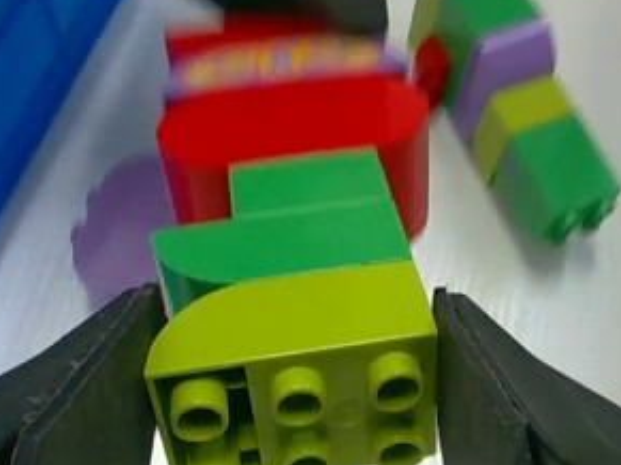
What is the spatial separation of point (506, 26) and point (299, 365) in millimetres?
244

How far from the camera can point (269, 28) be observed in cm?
22.3

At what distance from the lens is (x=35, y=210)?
0.36 metres

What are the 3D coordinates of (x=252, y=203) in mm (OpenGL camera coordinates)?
(-11, 6, -164)

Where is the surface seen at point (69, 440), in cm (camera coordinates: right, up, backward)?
(-2.8, -2.4, -9.9)

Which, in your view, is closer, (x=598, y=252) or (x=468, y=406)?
(x=468, y=406)

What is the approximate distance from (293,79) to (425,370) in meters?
0.09

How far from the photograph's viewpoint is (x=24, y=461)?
0.279 feet

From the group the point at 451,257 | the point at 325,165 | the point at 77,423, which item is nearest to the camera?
the point at 77,423

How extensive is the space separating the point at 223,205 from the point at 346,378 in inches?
2.59

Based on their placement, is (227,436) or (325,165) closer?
(227,436)

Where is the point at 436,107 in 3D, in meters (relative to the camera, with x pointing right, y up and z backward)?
(0.059, 0.059, -0.390)

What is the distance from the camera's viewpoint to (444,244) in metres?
0.36

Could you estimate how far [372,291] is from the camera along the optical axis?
137 mm

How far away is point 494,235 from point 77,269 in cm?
17.4

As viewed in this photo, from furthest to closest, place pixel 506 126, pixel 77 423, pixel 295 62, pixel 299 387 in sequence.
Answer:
pixel 506 126 → pixel 295 62 → pixel 299 387 → pixel 77 423

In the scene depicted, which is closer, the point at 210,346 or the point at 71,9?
the point at 210,346

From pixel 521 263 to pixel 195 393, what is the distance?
0.835 feet

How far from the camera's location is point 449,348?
12.9 centimetres

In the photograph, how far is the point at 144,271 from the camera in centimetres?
31.9

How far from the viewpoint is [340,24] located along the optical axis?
21.2 cm

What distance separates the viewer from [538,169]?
326 millimetres
